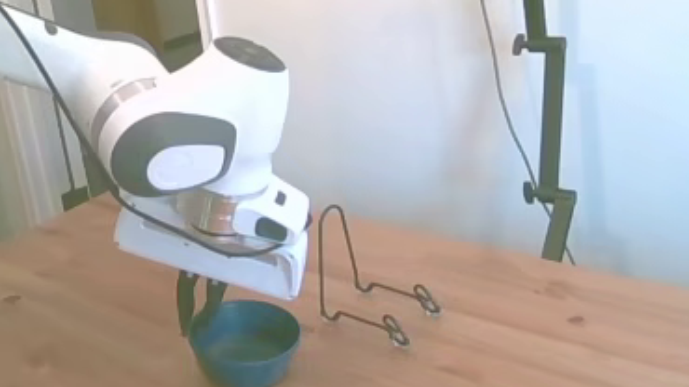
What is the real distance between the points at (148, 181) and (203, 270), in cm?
18.6
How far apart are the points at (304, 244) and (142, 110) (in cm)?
23.2
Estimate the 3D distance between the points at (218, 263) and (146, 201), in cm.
9.6
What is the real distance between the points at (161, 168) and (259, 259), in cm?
18.3
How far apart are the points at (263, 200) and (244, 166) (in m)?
0.052
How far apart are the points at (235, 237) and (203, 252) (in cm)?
4.2
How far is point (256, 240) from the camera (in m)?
0.704
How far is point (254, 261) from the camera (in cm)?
72.8
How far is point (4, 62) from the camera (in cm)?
61.4
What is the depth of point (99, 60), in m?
0.661
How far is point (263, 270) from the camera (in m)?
0.730
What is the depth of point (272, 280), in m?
0.732
